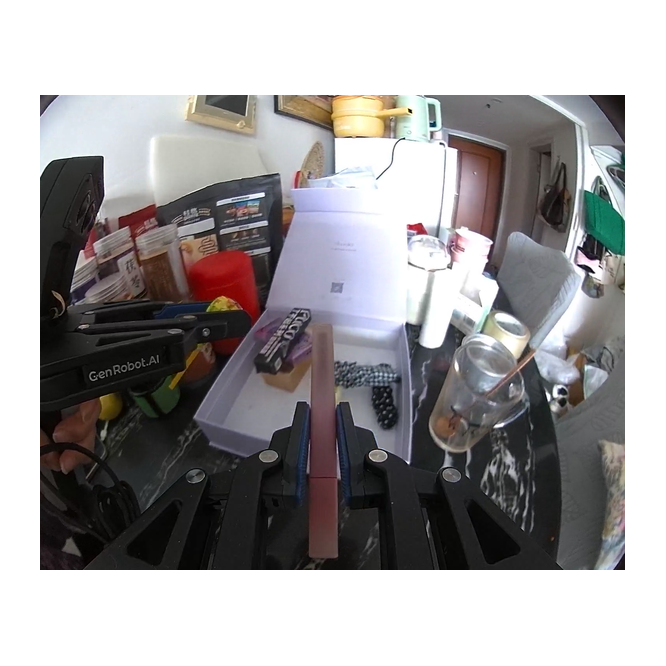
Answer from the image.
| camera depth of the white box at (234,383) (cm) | 29.9 |
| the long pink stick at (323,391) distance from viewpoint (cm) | 12.3 |
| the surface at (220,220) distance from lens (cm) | 35.7 |
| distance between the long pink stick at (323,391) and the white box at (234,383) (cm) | 22.0 |
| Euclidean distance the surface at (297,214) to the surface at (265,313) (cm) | 22.3 |
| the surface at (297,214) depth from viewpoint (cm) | 44.8 |
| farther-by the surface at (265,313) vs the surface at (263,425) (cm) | 10.7 |
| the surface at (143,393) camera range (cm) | 23.2 |
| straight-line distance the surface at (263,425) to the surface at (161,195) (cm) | 46.4 |
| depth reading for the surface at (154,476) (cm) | 19.5 |
